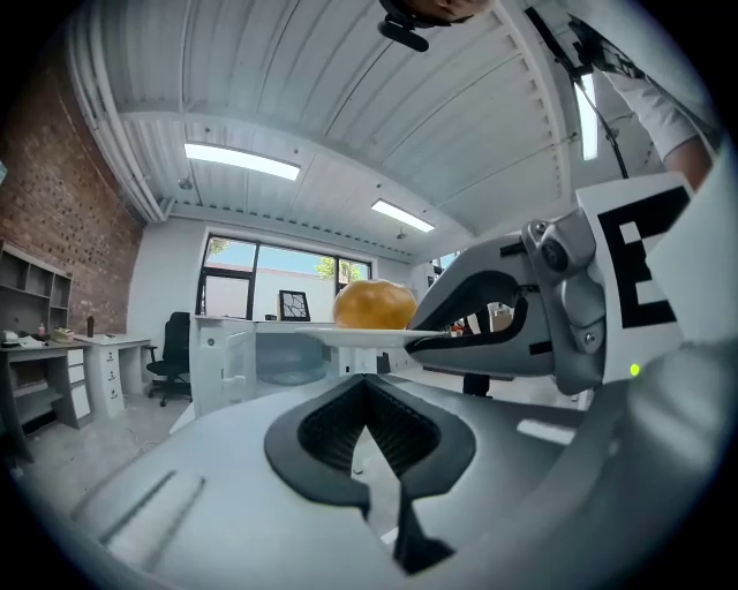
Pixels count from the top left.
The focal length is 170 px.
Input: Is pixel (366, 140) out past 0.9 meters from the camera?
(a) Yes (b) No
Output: (a) Yes
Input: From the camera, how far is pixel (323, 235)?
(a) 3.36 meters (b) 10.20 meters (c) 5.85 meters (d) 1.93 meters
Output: (a) 3.36 meters
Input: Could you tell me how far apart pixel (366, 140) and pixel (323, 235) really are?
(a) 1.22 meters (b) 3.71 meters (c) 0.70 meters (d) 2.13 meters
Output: (d) 2.13 meters
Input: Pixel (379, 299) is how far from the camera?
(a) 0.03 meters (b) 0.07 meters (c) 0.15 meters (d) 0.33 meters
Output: (c) 0.15 meters
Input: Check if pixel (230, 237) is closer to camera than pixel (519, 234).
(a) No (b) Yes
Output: (a) No
